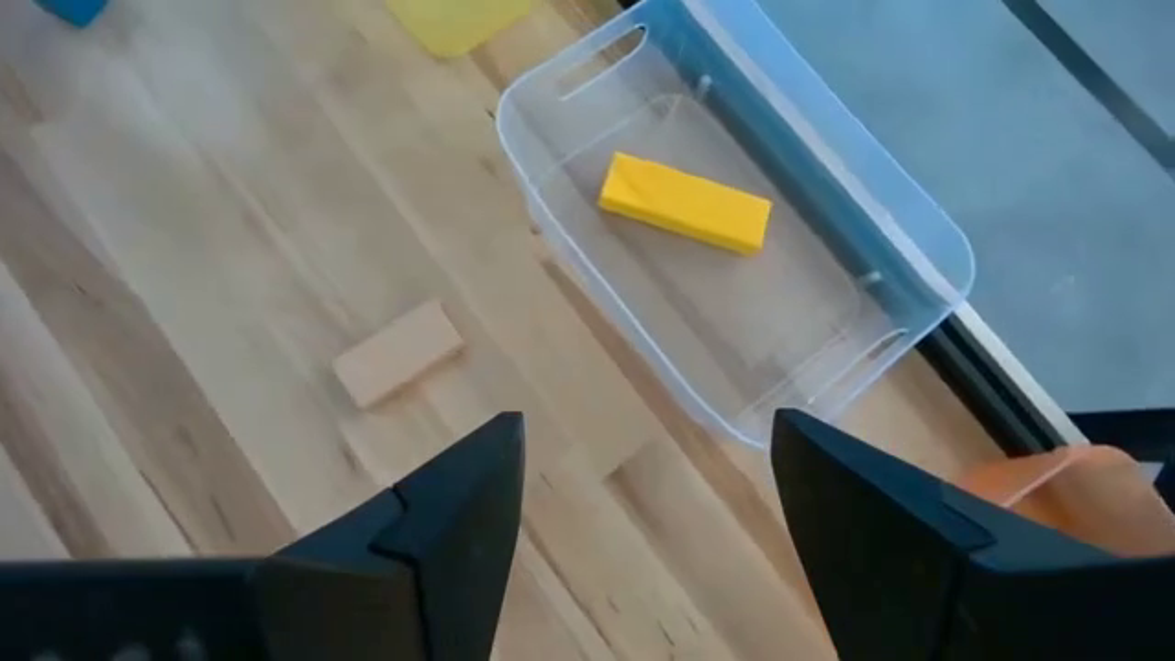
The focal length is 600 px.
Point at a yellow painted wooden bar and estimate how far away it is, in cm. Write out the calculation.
Position in the image: (683, 202)
Endpoints: (604, 177), (766, 230)
Size in the image = sqrt((766 - 604)^2 + (230 - 177)^2) = 170 px
Actual size: about 9.2 cm
Depth = focal length * actual size / size in the image = 600 * 9.2 / 170 = 32.5 cm
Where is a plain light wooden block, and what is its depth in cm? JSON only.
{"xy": [397, 353], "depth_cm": 30.1}
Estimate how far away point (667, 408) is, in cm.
32.0
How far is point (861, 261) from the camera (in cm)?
33.7
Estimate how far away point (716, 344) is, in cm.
33.0
